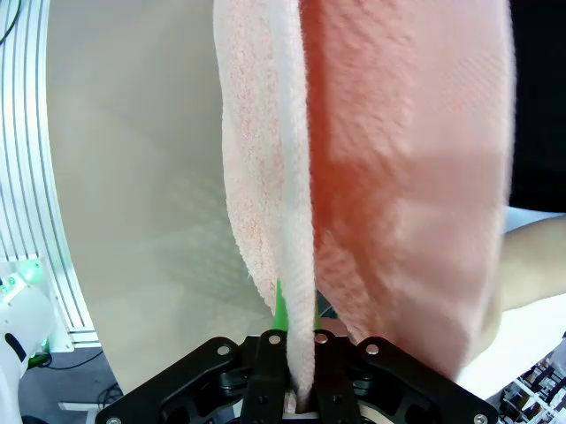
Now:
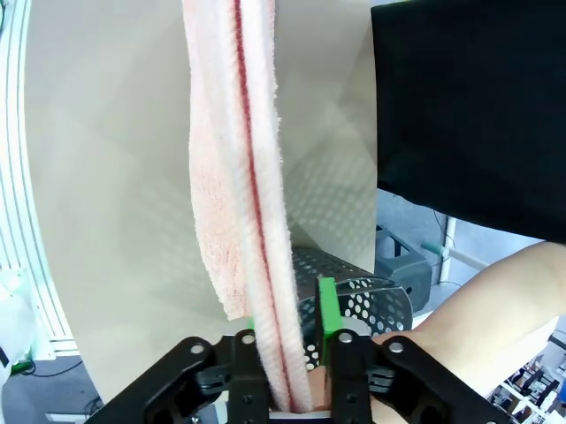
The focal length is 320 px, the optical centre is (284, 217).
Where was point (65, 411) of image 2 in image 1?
[78, 400]
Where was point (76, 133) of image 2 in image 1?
[103, 115]
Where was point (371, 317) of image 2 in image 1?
hidden
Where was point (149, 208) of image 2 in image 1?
[180, 194]
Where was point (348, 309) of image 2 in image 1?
hidden
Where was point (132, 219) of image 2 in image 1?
[162, 206]
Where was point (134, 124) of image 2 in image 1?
[166, 106]
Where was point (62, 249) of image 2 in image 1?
[86, 238]
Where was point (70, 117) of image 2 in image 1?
[96, 98]
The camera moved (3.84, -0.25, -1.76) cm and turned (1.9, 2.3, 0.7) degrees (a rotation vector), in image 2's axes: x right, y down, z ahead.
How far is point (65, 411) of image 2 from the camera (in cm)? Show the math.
Match in image 1: (78, 400)
Lens distortion: too large to triangulate
Depth ≈ 140.6 cm
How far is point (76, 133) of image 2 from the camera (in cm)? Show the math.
Match in image 1: (103, 115)
Lens distortion: too large to triangulate
Depth ≈ 39.9 cm
